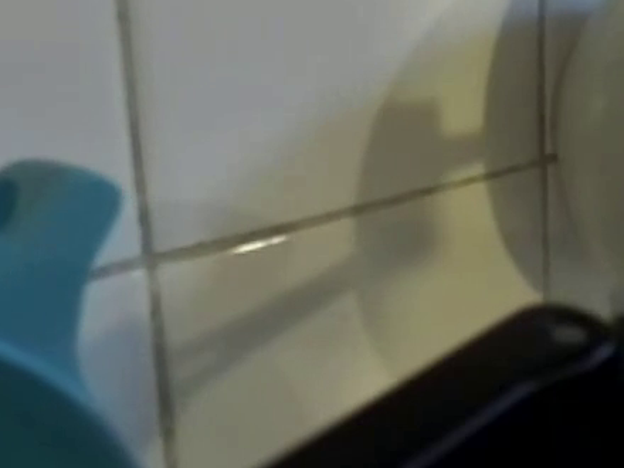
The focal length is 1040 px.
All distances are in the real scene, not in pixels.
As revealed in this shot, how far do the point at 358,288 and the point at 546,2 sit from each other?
88mm

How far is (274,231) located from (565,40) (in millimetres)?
96

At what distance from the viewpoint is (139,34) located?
0.683 ft

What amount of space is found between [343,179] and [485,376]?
0.133 m

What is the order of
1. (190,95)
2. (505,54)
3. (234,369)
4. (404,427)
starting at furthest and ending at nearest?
(505,54), (234,369), (190,95), (404,427)

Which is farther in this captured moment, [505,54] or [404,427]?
[505,54]

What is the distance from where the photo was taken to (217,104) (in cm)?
22.1

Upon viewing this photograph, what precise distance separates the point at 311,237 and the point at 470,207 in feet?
0.154

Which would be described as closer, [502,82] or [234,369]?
[234,369]

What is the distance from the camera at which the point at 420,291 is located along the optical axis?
26.2 centimetres

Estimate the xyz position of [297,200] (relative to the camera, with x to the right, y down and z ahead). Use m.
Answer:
(-0.003, -0.008, 0.237)

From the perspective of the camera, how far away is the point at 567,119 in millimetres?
244

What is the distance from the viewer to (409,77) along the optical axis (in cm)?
24.4

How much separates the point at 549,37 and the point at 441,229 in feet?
0.192

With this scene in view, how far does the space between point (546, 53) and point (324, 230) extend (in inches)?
3.06

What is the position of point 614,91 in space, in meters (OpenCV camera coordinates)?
(0.065, -0.031, 0.217)

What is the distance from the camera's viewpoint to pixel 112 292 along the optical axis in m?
0.219

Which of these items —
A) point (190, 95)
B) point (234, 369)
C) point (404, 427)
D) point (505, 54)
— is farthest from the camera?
point (505, 54)

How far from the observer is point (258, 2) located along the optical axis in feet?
0.720

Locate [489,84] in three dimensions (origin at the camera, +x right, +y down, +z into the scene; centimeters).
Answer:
(4.4, -3.8, 25.8)

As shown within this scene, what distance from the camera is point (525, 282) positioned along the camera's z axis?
0.925 ft

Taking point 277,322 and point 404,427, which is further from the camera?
point 277,322

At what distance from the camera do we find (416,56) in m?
0.244
